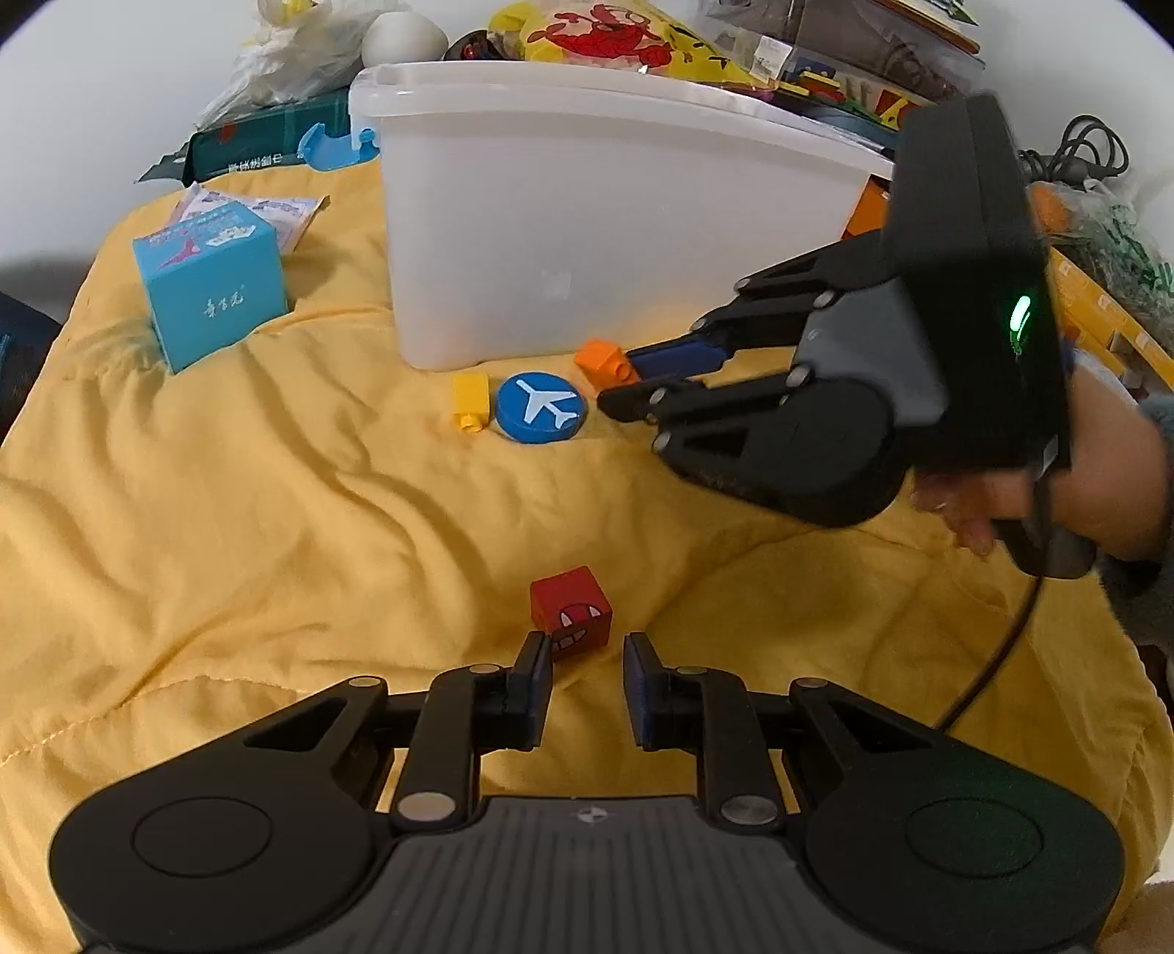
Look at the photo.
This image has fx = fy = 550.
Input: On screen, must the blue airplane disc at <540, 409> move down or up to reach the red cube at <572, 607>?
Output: down
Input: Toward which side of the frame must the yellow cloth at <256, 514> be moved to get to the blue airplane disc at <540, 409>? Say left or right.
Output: right
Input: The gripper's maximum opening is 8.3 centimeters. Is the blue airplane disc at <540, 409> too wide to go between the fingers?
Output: No
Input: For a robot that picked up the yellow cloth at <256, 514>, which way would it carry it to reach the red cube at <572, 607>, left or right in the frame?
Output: right
